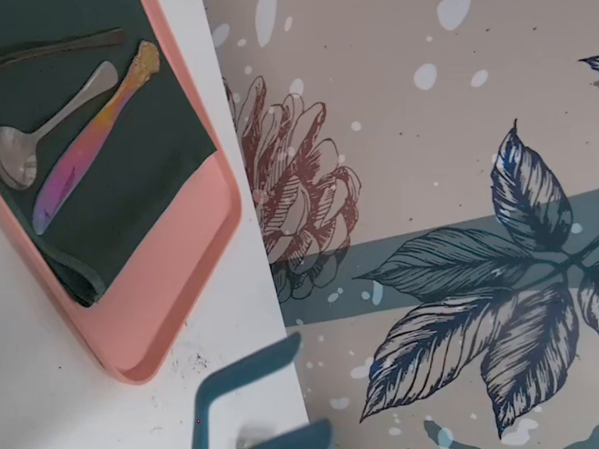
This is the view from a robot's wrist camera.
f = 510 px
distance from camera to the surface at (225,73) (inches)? 26.8 in
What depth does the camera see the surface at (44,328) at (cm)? 29.1 cm
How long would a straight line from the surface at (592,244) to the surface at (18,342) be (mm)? 552 mm
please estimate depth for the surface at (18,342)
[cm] 27.2 cm
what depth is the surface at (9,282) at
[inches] 10.9 in
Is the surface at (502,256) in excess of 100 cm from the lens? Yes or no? No
